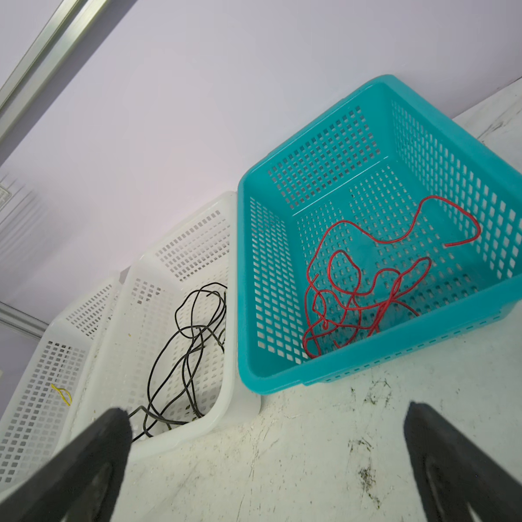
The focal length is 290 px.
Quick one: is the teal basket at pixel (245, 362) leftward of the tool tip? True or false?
True
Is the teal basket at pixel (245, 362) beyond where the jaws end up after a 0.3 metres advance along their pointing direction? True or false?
False
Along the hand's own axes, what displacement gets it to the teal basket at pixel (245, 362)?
Left by 0.015 metres, down by 0.117 metres and forward by 0.136 metres
